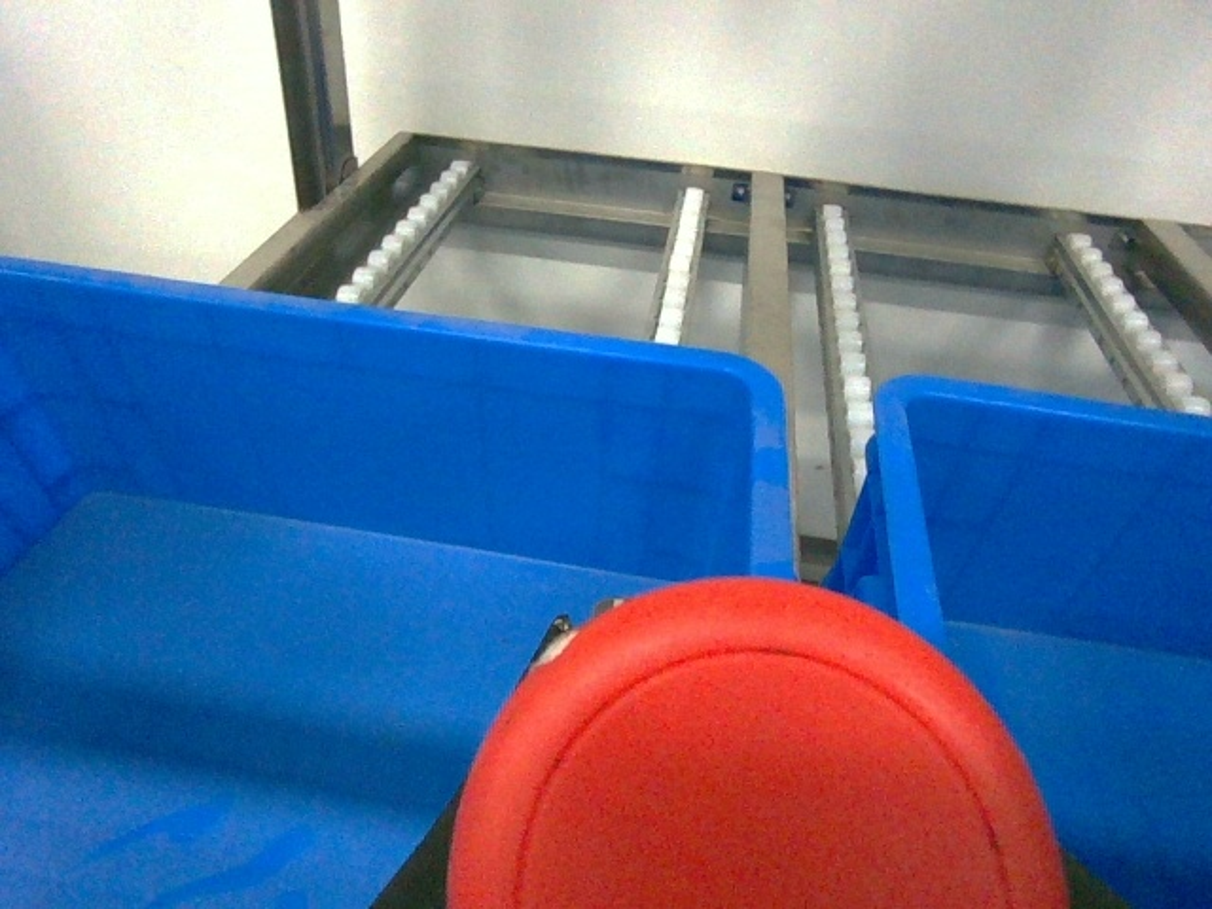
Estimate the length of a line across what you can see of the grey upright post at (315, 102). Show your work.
Real size ≈ 6.8 cm
Edges: (284, 106), (348, 98)
Apparent size = √((348 - 284)² + (106 - 98)²) = 64 px
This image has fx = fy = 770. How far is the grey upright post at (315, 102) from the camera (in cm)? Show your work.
Depth = focal length · real size / apparent size = 770 · 6.8 / 64 = 81.8 cm
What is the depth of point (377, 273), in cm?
75.7
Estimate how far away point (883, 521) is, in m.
0.296
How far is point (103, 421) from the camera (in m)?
0.443
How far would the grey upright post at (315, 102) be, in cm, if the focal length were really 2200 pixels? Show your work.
Depth = focal length · real size / apparent size = 2200 · 6.8 / 64 = 233.8 cm
